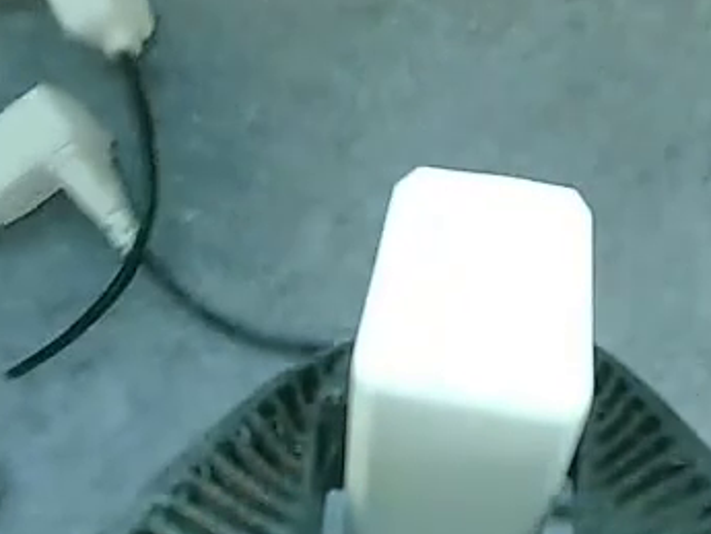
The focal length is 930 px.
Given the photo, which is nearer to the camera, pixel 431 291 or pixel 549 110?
pixel 431 291

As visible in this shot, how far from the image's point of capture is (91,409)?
31.6 centimetres

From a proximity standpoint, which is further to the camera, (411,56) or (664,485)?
(411,56)

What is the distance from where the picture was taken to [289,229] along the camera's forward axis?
30.5cm

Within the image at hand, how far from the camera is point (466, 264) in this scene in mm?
105

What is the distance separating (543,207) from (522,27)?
0.20 metres

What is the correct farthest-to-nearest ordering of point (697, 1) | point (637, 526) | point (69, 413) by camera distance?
point (69, 413)
point (697, 1)
point (637, 526)

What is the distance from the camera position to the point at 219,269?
1.015 ft

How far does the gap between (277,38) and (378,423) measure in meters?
0.23

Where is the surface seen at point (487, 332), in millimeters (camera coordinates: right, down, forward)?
(14, 7, 100)

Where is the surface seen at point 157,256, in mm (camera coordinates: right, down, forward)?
(-64, -4, 315)

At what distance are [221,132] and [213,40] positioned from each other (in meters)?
0.03

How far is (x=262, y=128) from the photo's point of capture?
311mm

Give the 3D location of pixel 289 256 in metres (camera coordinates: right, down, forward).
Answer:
(-0.021, -0.003, 0.304)

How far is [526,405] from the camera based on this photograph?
0.10 meters

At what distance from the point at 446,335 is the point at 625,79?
206mm

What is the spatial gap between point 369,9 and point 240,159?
0.07m

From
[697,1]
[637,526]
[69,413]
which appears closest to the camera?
[637,526]

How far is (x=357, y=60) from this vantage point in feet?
1.00

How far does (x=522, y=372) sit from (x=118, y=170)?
9.73 inches

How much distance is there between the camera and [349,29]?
307 mm

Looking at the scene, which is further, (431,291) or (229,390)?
(229,390)

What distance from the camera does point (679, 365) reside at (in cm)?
26.7
